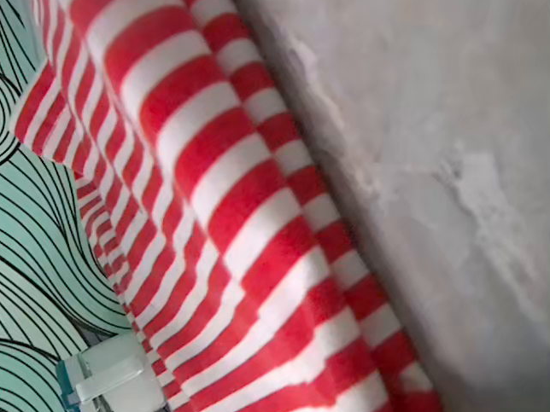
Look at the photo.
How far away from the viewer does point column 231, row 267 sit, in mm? 92
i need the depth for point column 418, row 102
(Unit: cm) 6.3
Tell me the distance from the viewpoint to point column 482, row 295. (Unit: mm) 64
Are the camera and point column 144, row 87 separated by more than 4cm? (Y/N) Y
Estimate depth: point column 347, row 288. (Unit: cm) 8.7
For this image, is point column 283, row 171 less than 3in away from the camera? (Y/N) N
